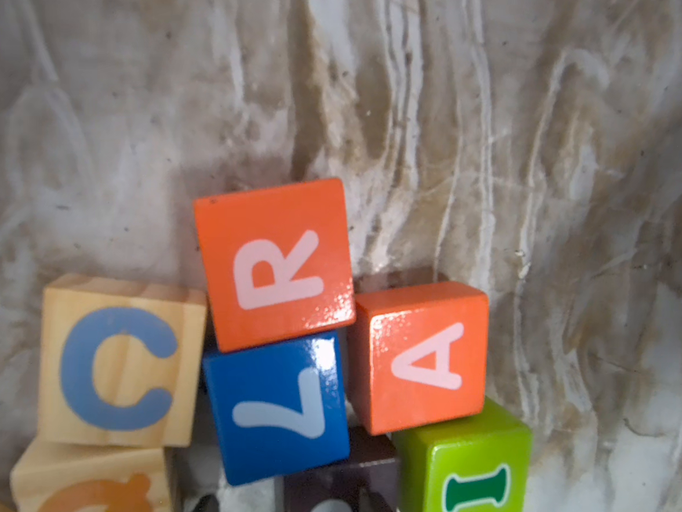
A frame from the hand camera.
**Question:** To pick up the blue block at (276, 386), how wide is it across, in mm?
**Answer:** 29

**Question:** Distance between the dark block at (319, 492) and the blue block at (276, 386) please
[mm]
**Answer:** 29

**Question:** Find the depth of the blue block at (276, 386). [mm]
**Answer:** 84

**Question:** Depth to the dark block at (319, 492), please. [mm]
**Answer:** 93

